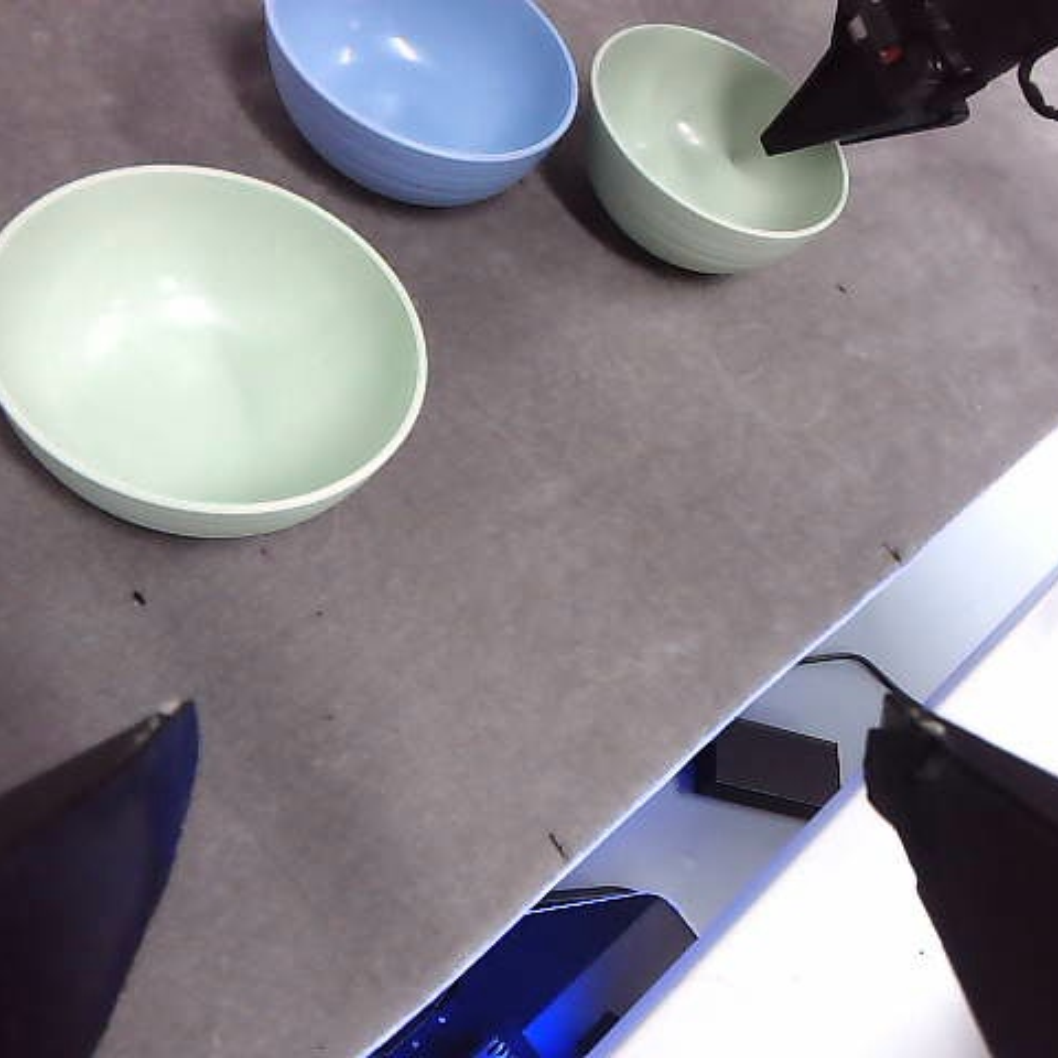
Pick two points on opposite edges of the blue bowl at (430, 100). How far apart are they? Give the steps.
True size ≈ 12.7 cm
Opposite edges: (285, 103), (576, 103)
Size in the image = 576 − 285 = 291 px
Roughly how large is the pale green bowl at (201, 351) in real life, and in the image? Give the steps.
True size ≈ 13.3 cm
Opposite edges: (49, 196), (345, 493)
Size in the image = √((345 − 49)² + (493 − 196)²) = 419 px
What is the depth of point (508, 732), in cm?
34.7
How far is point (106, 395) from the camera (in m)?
0.347
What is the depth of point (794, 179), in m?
0.526
